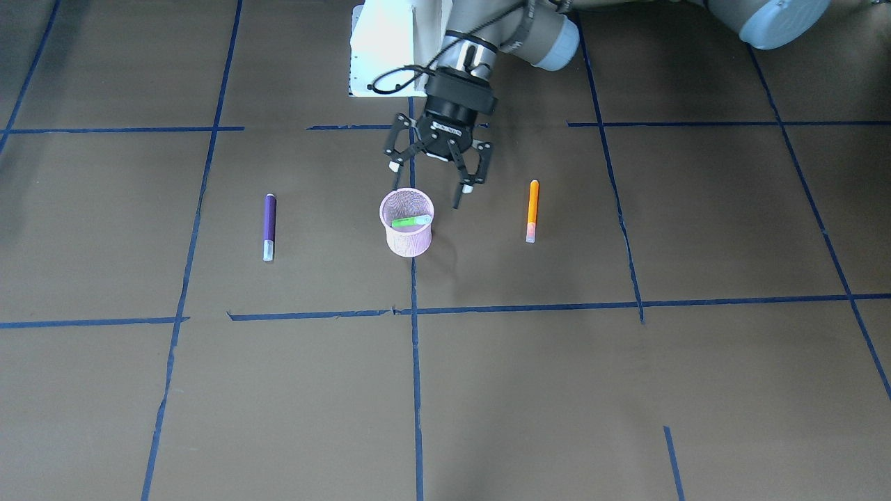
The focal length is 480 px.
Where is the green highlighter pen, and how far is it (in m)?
(405, 222), 0.855 m
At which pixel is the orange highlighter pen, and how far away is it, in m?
(532, 217), 0.914 m
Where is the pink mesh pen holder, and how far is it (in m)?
(407, 220), 0.847 m
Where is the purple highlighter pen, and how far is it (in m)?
(270, 200), 0.900 m
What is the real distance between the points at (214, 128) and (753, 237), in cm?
108.5
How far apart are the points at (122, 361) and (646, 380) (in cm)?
86.2
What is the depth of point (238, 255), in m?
0.86
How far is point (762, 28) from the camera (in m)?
0.72
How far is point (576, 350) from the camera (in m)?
0.82
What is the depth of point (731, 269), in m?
0.89
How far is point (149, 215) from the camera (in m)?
0.89
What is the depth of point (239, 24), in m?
1.08
